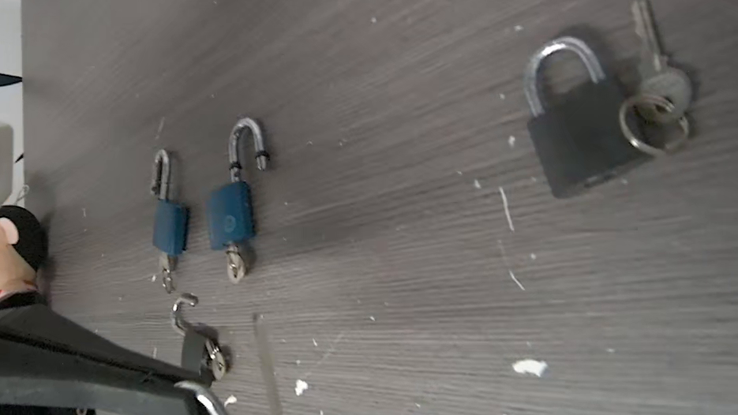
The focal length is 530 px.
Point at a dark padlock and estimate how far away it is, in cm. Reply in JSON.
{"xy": [577, 134], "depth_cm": 18.0}
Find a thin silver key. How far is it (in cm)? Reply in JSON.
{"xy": [661, 79], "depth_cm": 17.0}
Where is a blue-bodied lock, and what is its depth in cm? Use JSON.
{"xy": [230, 207], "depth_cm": 33.7}
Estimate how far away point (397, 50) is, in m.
0.255
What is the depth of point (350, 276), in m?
0.274
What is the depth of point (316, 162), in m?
0.296
